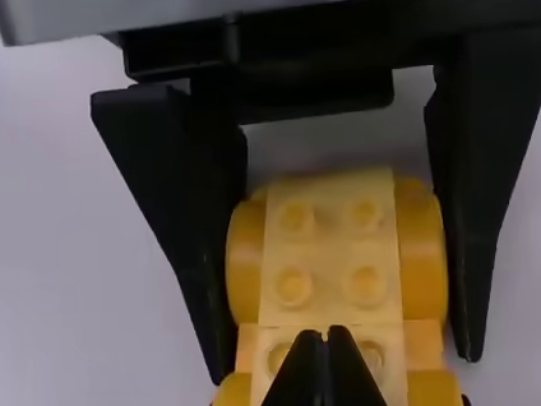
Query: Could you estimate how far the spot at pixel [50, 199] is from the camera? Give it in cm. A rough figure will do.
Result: It's roughly 19 centimeters from the lens.
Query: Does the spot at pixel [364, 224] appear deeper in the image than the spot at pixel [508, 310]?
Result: No
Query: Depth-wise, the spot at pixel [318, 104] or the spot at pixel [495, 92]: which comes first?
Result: I'd say the spot at pixel [495, 92].
